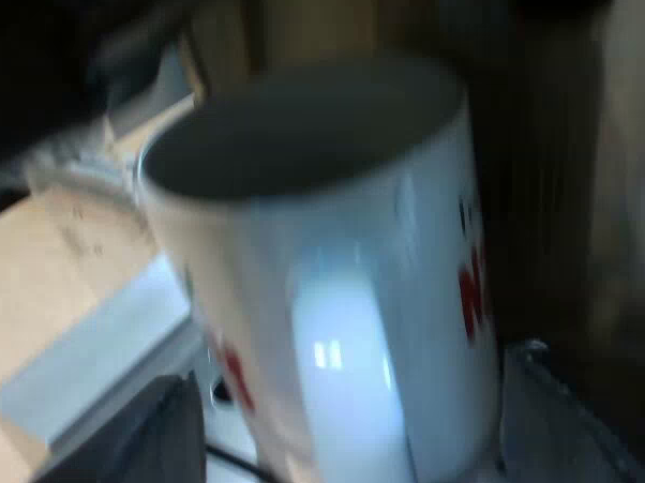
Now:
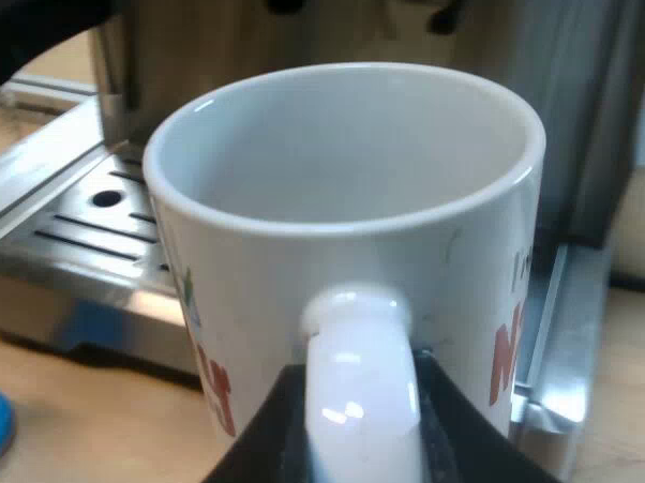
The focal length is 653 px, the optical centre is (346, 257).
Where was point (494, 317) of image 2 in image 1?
moved
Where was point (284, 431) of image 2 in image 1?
on the gripper
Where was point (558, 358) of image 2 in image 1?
out of view
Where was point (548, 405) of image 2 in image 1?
out of view
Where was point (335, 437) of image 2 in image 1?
moved
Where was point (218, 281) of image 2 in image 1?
moved
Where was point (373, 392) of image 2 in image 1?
moved
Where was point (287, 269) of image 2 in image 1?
moved
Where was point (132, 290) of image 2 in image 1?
out of view
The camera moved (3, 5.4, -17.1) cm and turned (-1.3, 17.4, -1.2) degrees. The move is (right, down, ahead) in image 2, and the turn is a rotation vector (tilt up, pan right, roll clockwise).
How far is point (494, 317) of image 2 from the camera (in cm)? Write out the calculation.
In image 1: it moved, so can't triangulate
Depth ≈ 13.7 cm
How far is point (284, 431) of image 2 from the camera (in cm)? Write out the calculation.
In image 1: it moves with the camera, so can't triangulate
Depth ≈ 8.4 cm
